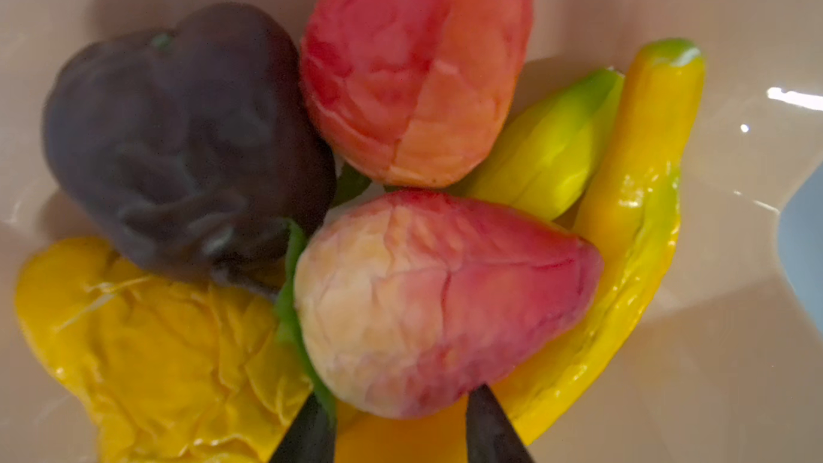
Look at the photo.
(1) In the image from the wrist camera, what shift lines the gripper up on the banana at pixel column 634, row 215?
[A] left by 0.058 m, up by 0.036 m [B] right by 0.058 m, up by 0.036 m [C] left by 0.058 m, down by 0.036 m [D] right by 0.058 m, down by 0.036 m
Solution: [B]
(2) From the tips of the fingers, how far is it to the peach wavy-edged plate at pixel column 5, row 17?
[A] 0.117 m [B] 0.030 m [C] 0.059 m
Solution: [A]
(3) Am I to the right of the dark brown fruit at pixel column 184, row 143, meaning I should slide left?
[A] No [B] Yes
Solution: [B]
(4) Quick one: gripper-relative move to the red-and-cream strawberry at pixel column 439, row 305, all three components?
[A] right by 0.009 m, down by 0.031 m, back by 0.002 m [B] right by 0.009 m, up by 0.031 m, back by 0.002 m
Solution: [B]
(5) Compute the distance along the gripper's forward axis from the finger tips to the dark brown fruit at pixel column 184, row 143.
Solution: 0.012 m.
